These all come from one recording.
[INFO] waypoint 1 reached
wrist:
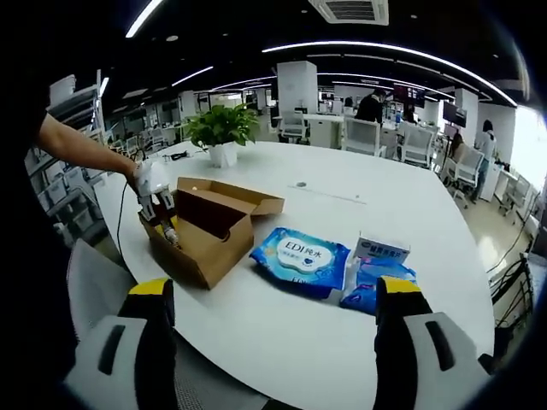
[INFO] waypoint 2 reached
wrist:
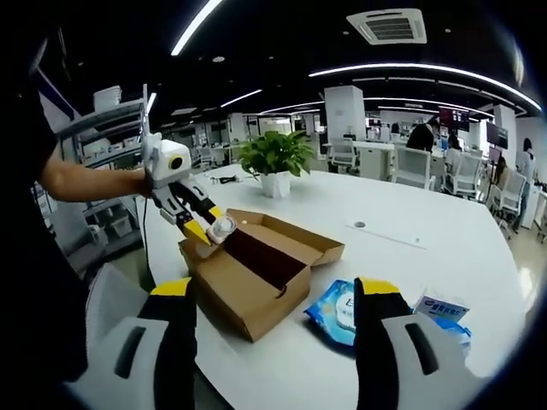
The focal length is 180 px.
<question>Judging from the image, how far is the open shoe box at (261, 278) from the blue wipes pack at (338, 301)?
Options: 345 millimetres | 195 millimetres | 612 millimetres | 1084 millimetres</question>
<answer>195 millimetres</answer>
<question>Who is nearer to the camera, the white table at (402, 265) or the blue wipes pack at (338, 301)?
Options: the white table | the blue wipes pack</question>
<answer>the blue wipes pack</answer>
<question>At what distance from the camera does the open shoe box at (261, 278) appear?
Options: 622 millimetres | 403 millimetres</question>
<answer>403 millimetres</answer>
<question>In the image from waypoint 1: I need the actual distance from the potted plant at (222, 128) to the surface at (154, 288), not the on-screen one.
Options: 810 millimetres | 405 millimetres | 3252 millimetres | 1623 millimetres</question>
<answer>810 millimetres</answer>
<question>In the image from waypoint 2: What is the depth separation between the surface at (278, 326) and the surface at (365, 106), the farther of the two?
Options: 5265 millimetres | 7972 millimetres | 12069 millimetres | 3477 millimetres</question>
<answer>5265 millimetres</answer>
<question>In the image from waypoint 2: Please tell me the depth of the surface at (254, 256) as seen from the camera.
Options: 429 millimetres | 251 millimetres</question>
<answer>429 millimetres</answer>
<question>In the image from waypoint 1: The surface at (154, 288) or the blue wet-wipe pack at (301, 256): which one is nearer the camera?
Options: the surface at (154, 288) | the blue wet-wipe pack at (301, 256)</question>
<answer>the surface at (154, 288)</answer>
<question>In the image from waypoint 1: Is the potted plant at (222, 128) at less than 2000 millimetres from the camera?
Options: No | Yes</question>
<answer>Yes</answer>
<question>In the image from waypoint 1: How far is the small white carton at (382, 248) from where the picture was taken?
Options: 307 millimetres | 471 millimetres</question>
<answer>307 millimetres</answer>
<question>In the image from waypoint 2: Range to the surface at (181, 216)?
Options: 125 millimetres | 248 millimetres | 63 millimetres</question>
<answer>248 millimetres</answer>
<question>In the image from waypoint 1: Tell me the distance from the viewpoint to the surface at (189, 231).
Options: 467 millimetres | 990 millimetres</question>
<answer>467 millimetres</answer>
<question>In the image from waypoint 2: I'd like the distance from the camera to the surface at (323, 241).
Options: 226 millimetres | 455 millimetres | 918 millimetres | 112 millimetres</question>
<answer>455 millimetres</answer>
